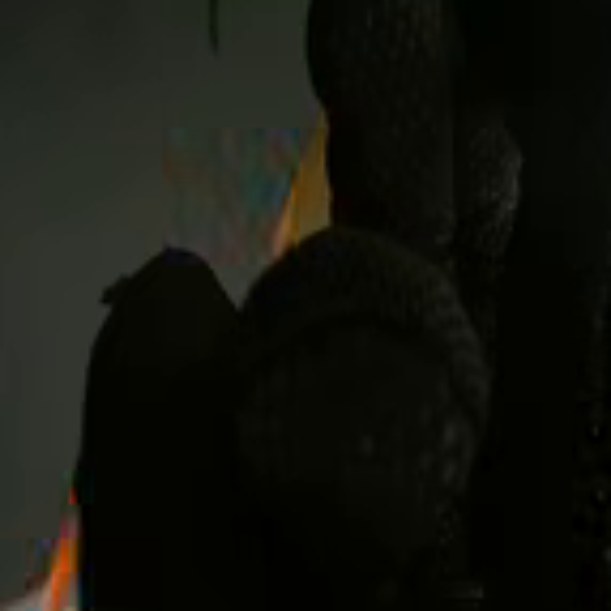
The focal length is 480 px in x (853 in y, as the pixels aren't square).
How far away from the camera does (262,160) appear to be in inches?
10.35

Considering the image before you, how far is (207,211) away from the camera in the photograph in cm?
23.3

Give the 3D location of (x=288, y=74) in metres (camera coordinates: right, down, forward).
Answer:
(-0.008, -0.068, 0.260)

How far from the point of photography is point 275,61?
24.6 centimetres

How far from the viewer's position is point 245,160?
24.9cm

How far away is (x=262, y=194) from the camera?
274mm

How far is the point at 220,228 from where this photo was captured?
0.815 ft

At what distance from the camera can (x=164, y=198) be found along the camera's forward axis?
20.4 cm

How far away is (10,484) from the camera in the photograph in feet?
0.582

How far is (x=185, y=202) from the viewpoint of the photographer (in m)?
0.217
